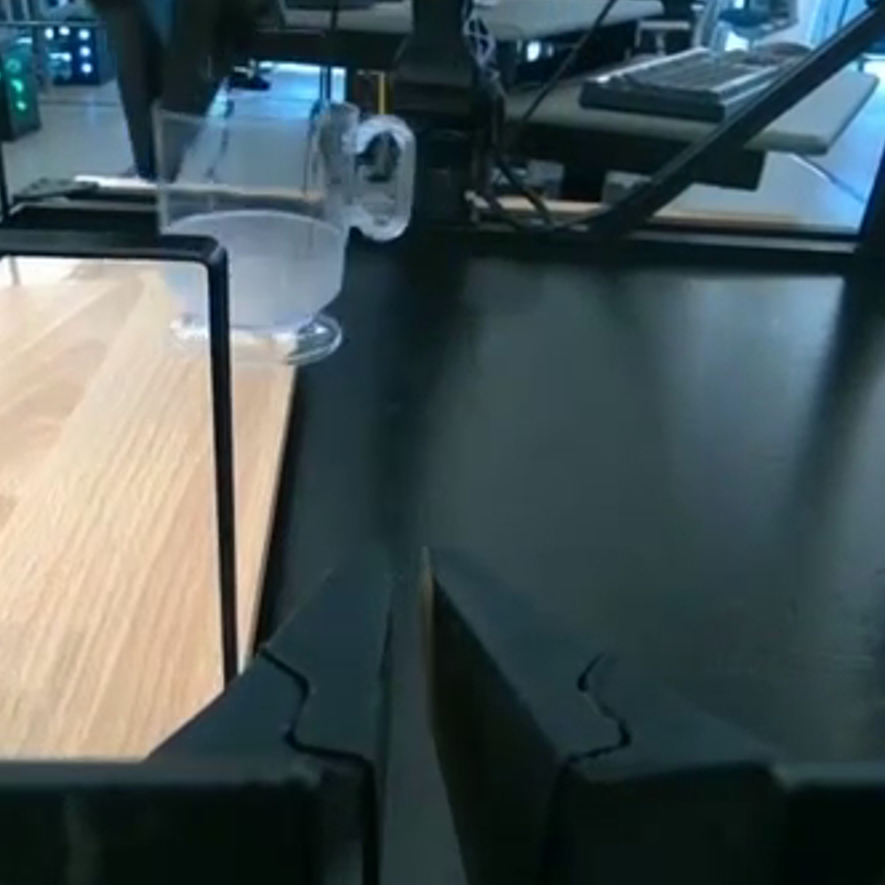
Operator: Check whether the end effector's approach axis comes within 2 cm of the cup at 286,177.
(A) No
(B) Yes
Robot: A
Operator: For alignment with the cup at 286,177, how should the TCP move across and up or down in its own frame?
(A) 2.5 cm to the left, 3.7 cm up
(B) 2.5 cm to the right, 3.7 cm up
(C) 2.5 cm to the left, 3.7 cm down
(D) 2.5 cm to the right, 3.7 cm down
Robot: A
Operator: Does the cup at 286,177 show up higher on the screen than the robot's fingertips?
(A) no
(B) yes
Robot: B
